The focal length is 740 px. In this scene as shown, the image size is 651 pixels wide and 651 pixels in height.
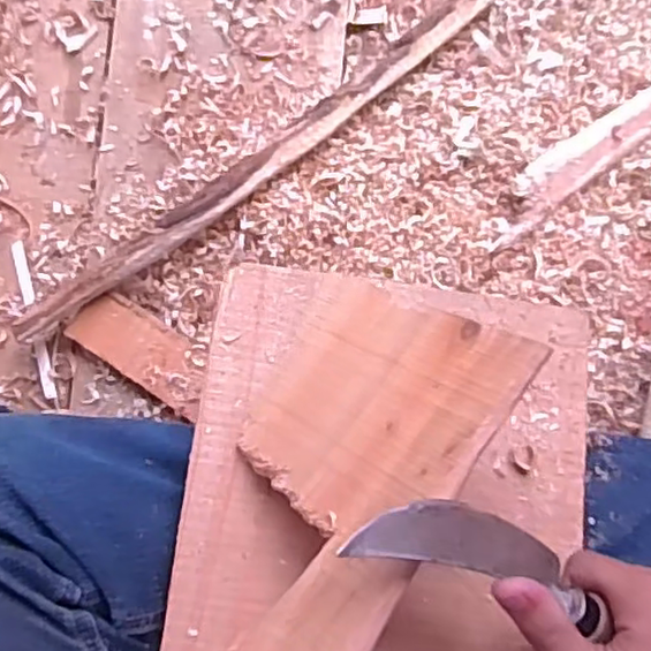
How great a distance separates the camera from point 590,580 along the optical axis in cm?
32.1

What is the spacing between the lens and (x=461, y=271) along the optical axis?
0.560m

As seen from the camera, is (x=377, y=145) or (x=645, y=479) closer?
(x=645, y=479)

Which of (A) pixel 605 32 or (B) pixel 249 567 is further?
(A) pixel 605 32

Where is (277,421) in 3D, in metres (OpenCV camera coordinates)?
(-0.023, 0.045, 0.352)

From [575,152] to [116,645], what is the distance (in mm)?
450

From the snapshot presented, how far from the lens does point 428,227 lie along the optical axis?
1.846 ft

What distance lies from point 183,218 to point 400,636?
0.318 m

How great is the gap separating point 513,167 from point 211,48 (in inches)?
9.59

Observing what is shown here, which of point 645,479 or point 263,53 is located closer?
point 645,479

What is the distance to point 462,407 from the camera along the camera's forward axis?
30.1cm

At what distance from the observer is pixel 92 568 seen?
0.340 metres

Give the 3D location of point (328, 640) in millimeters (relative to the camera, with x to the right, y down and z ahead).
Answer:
(1, 123, 291)

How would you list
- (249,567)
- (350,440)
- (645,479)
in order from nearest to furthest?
(350,440), (249,567), (645,479)

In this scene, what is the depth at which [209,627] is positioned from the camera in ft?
1.143

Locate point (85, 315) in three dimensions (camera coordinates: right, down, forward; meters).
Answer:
(-0.176, -0.008, 0.532)

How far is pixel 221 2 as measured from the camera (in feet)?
1.841

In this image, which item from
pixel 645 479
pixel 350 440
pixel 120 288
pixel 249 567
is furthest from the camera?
pixel 120 288

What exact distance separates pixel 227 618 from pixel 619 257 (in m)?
0.384

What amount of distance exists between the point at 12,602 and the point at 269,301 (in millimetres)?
188

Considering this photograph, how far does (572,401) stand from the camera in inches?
15.85

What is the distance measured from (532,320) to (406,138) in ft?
0.710

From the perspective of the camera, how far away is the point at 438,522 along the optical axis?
0.279m
